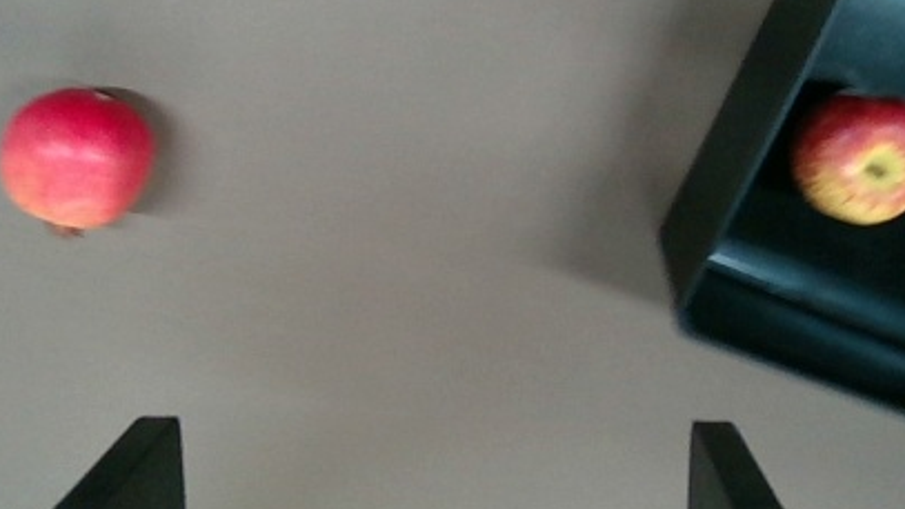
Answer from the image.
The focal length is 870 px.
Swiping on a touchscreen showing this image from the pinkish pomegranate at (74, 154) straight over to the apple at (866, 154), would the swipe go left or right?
Right
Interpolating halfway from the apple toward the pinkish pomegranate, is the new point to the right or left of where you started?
Left
